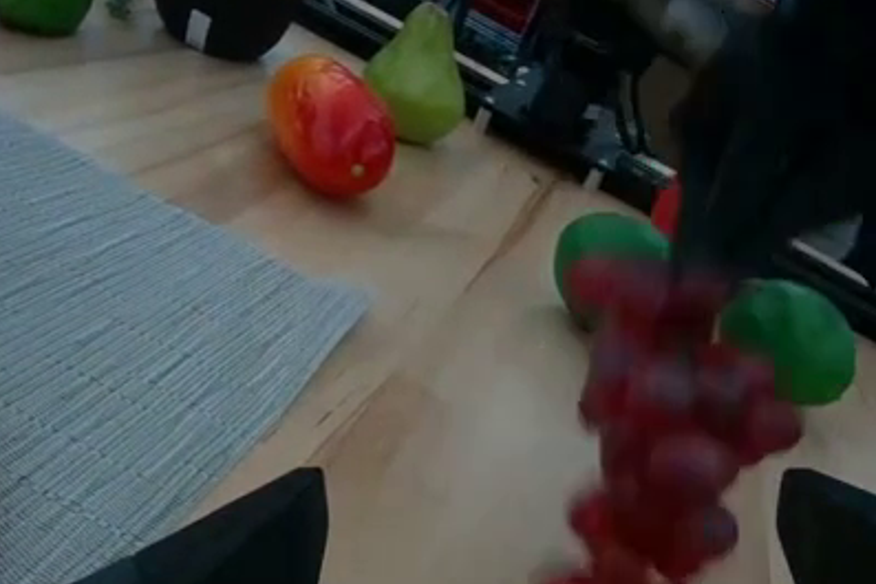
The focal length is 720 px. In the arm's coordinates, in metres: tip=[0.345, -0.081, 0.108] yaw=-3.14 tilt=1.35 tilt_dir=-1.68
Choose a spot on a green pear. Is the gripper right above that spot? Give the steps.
Green pear: pixel (411, 73)
Going straight down, the gripper lands: below the image
Offset right in the image ≈ -0.054 m
Offset up in the image ≈ 0.440 m
Image right, in the arm's axes = (cos(yaw), sin(yaw)) = (cos(-3.14), sin(-3.14)) = (-1.000, -0.002)
Image up, in the arm's axes = (-sin(yaw), cos(yaw)) = (0.002, -1.000)
Move = offset right × image right + offset up × image up = -0.054 × (-1.000, -0.002) + 0.440 × (0.002, -1.000) = (0.055, -0.440) m
Goal = tip + move = (0.345, -0.081) + (0.055, -0.440) = (0.400, -0.521) m
Length of the move = √(0.055² + (-0.440)²) = 0.443 m
Lined up (within 0.02 m)? 0.443 ≥ 0.02, so no
